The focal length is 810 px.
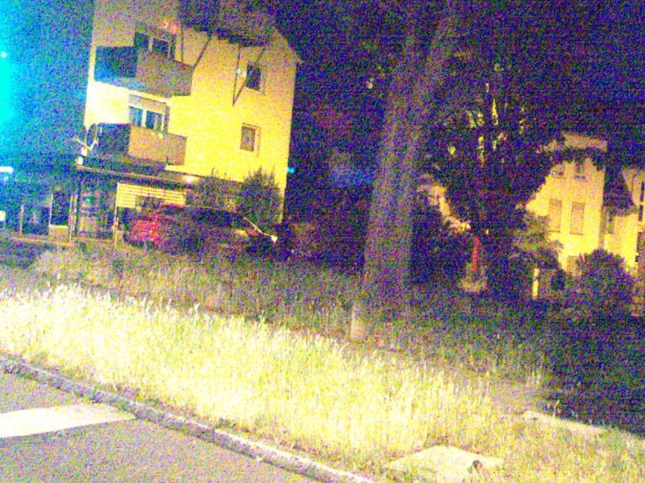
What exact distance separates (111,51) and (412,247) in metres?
22.2

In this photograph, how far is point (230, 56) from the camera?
1412 inches

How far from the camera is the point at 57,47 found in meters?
32.1

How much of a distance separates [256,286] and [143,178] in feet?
66.4

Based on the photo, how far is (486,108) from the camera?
72.4ft

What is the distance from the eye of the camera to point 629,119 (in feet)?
153

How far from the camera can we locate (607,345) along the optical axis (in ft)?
35.9

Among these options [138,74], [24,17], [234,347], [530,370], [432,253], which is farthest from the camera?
[24,17]

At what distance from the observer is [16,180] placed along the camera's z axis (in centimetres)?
3369

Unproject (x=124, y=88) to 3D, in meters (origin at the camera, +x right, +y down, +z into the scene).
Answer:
(-7.30, -5.56, 31.97)

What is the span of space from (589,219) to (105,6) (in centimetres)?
2486

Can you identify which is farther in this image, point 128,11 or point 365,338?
point 128,11

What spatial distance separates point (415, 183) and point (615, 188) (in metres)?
33.2

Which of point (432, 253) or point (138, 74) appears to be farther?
point (138, 74)

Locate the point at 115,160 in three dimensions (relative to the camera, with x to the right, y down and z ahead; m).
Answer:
(-7.57, -2.96, 31.90)

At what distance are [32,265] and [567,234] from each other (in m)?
31.3

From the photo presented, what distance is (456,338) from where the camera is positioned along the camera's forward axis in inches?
404

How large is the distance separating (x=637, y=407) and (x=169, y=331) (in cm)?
460

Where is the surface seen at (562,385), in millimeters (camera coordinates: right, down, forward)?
(2527, 1459, 8249)

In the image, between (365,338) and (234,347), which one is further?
(365,338)

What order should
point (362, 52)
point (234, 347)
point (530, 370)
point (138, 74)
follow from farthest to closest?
point (138, 74) > point (362, 52) > point (530, 370) > point (234, 347)

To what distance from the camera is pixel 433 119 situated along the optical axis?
39.9ft

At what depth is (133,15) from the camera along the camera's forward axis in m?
32.1
